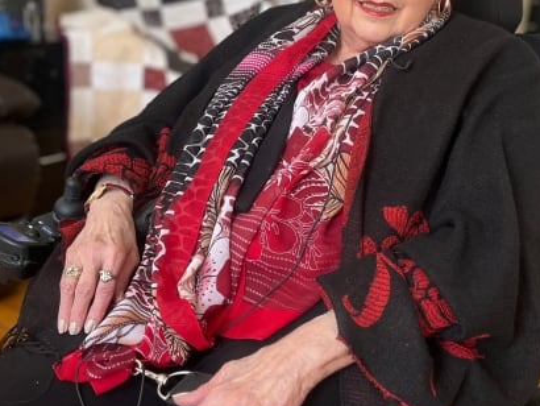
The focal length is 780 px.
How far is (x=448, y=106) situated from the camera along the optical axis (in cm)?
94

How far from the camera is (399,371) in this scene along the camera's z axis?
82 cm

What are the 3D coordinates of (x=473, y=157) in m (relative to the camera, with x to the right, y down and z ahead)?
(0.24, -0.05, 0.92)

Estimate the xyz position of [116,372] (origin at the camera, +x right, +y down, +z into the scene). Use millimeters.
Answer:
(-178, 197, 934)

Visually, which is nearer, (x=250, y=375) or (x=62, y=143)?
(x=250, y=375)

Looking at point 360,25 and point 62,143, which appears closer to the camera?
point 360,25

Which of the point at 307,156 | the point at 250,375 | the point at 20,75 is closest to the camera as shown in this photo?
the point at 250,375

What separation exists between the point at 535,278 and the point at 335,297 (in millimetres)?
232

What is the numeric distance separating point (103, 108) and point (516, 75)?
1.67 m

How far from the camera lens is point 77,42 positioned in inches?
94.0

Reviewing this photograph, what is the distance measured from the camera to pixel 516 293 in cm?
85

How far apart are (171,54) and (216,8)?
30 cm

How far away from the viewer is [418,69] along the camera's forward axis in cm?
101

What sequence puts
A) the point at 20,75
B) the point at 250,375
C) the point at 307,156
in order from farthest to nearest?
the point at 20,75
the point at 307,156
the point at 250,375

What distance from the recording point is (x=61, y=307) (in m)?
1.01

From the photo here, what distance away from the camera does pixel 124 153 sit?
45.5 inches

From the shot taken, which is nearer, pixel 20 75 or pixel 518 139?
pixel 518 139

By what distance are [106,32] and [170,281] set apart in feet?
5.26

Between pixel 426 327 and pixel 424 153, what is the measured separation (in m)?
0.22

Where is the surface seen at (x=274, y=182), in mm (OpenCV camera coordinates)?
(7, -27, 1021)

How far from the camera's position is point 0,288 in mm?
2126

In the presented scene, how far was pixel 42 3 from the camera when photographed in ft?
7.96

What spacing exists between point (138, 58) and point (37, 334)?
1554mm
